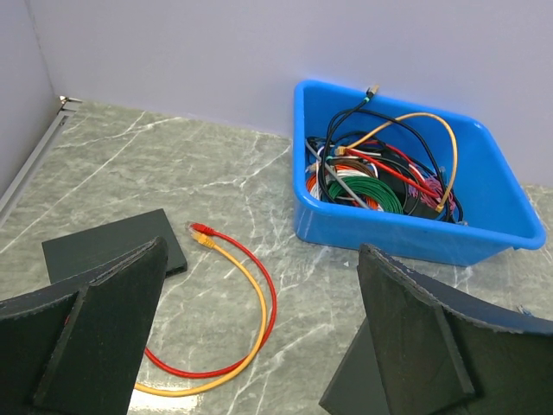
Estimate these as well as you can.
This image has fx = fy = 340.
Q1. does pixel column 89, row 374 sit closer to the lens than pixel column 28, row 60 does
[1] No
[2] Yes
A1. [2]

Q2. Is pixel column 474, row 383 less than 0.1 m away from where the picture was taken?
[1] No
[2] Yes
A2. [2]

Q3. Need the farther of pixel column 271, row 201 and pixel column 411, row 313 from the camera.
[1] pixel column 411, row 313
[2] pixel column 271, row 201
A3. [2]

